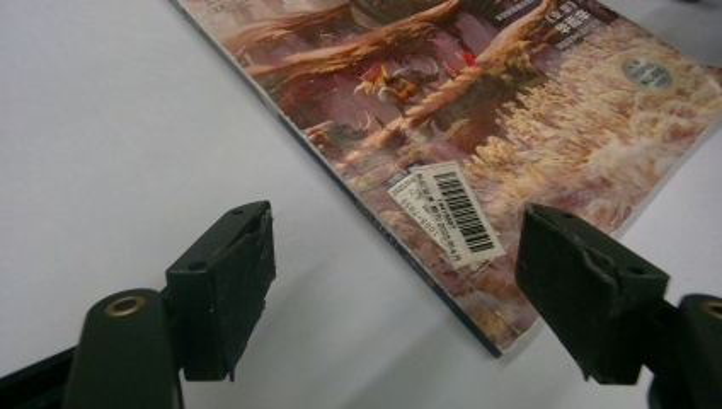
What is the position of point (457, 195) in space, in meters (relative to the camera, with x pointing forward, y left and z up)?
(0.131, -0.034, 0.004)

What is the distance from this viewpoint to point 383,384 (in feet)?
0.34

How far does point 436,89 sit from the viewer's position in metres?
0.16

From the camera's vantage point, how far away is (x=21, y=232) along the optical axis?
114 mm

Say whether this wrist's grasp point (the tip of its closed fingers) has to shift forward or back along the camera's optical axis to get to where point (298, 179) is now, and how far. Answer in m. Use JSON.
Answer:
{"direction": "forward", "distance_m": 0.022}

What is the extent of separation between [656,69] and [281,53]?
184mm

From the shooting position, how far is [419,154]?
0.456 feet

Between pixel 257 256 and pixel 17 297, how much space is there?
0.260 ft

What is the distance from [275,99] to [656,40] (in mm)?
202

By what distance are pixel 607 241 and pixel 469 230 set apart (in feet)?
0.17

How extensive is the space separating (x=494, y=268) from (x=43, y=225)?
0.470ft

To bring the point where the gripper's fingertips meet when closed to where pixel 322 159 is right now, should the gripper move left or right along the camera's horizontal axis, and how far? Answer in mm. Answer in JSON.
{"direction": "left", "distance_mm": 24}

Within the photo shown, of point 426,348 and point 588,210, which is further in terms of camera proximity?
point 588,210

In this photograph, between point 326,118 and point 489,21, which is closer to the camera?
point 326,118

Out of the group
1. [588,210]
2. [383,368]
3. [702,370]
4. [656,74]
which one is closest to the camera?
[702,370]

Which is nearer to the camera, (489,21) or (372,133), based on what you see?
(372,133)

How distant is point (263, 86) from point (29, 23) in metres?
0.11

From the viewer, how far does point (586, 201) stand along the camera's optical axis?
0.447 feet

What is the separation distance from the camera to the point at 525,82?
168mm

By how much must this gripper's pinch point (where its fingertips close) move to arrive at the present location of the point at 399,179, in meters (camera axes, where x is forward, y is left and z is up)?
(0.018, -0.004, 0.016)

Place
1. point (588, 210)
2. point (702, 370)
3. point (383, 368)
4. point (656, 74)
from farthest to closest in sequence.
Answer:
point (656, 74) → point (588, 210) → point (383, 368) → point (702, 370)

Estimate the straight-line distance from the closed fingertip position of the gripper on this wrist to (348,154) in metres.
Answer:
0.04

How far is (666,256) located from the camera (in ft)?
0.45

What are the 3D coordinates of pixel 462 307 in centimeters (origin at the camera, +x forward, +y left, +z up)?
(11.0, -3.0, -3.1)

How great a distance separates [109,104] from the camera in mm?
143

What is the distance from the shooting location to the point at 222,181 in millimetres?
131

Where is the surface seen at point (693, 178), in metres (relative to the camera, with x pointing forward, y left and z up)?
(0.161, -0.146, 0.012)
